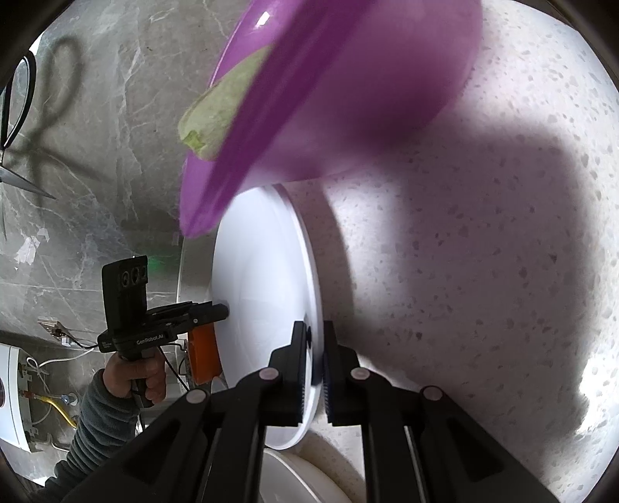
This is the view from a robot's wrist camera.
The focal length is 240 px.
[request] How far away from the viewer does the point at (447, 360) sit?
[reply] Maybe 7.5 cm.
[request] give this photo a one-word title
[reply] kitchenware
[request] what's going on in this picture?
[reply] a black gripper is at a white plate on a speckled white surface, near a purple container with something pale green in it, while a person's hand holds another black device in the background.
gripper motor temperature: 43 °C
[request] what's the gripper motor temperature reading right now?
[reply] 43 °C
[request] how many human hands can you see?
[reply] just one
